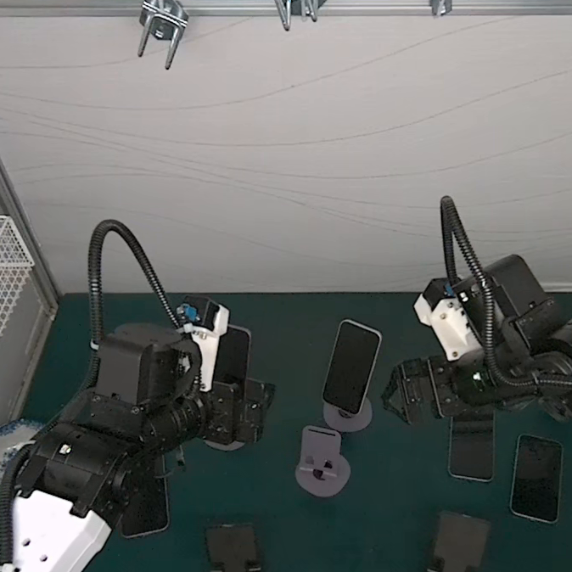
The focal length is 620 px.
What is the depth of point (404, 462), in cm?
100.0
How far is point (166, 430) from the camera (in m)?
0.565
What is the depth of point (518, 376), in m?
0.523
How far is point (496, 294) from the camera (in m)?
0.528
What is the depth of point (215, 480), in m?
0.980
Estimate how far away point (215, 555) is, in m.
0.821
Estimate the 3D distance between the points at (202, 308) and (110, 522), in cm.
22.6
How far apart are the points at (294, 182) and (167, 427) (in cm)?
67.2
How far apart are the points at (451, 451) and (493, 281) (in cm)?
52.8
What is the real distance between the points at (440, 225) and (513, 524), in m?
0.559
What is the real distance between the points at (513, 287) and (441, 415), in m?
0.155
